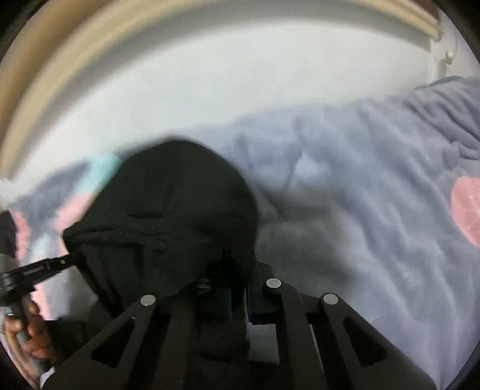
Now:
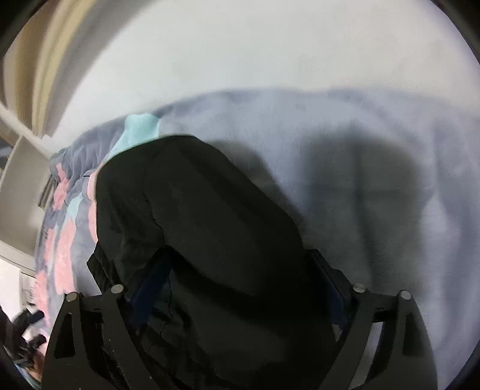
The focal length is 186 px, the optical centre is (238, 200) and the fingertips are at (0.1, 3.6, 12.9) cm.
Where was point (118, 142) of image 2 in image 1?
[83, 178]
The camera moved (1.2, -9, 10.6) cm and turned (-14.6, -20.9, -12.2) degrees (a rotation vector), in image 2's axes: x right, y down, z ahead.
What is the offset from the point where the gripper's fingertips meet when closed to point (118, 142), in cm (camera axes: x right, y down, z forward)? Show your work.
Same point in image 1: (83, 178)
Lens distortion: too large to triangulate
Depth by eye ≈ 23.6 cm
Right of the camera ≈ -18.8 cm
Down from the camera ≈ -9.2 cm
From the fingertips = (right, down, depth) - fingertips = (-18.8, -9.2, 23.6) - (0.1, 3.6, 12.9) = (-18.9, -12.8, 10.7) cm
Between the fingers? no
